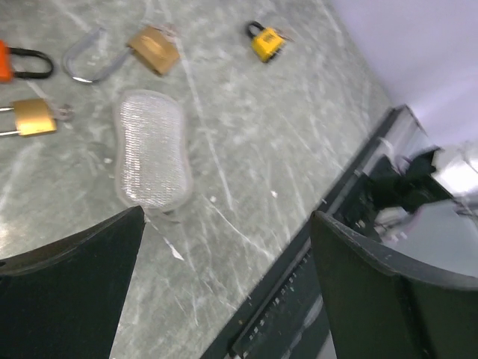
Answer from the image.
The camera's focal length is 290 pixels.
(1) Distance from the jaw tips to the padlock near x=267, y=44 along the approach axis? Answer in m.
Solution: 0.393 m along the approach axis.
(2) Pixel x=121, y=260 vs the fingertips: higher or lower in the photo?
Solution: Pixel x=121, y=260 is lower in the photo.
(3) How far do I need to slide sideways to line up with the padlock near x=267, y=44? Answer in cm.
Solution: I'd say 4.9 cm right.
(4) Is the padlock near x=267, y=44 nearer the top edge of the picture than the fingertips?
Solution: Yes.
